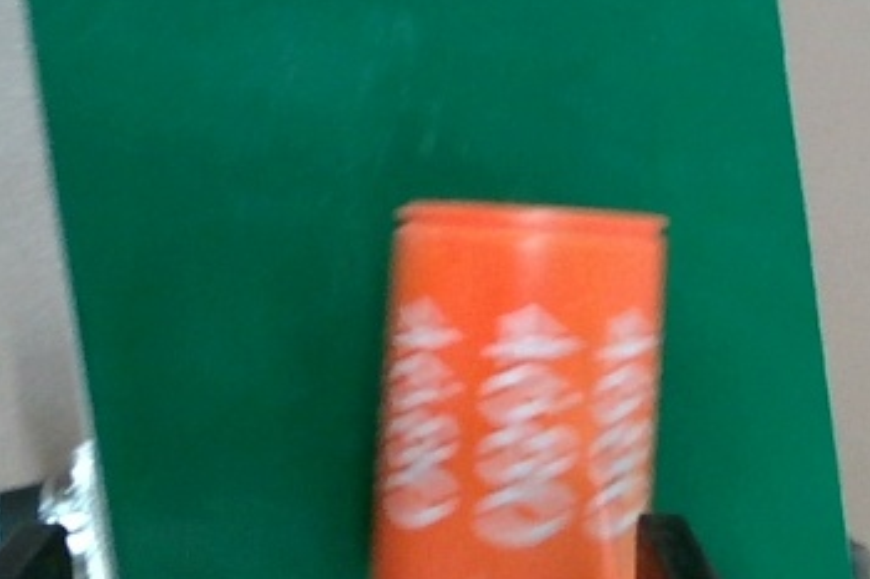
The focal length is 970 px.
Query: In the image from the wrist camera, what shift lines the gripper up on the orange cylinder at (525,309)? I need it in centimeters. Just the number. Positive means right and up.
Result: 2.6, 4.4
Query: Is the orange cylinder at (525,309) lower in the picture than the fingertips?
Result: no
